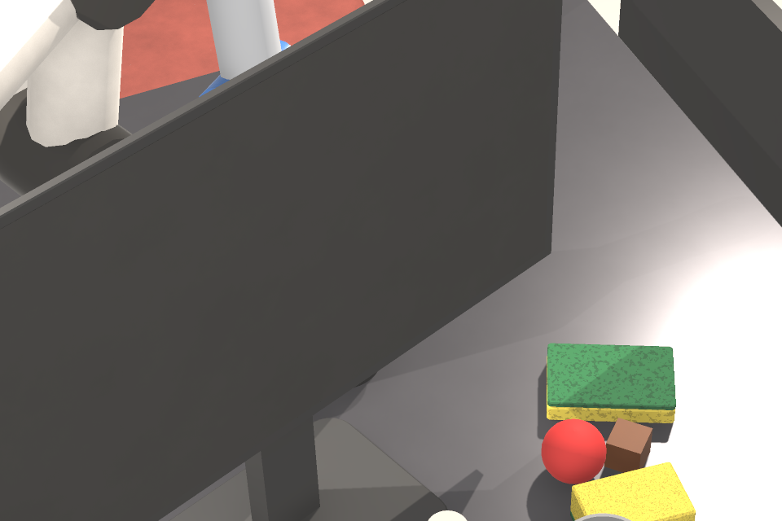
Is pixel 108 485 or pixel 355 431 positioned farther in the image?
pixel 355 431

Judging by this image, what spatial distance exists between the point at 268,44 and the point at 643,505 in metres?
0.58

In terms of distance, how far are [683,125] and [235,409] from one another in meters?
0.74

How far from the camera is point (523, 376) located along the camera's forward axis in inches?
69.32

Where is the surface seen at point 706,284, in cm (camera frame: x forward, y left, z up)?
(184.1, -30.6, -2.3)

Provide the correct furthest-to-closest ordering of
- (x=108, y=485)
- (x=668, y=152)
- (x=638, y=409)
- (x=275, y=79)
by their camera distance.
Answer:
(x=668, y=152)
(x=638, y=409)
(x=108, y=485)
(x=275, y=79)

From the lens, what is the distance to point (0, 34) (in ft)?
4.89

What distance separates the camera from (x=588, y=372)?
1.73m

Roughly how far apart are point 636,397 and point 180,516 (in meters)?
0.42

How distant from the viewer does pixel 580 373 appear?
68.04 inches

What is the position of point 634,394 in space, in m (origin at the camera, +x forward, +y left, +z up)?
(1.708, -0.219, -0.120)

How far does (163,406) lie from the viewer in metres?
1.40

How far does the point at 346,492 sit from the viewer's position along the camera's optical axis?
165.5cm

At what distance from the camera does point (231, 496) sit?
1655 mm

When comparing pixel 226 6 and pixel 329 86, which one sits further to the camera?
pixel 226 6

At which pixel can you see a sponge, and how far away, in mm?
(610,383), 1719 mm

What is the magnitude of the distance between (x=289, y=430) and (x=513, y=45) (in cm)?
35.6

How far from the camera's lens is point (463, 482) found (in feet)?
5.49
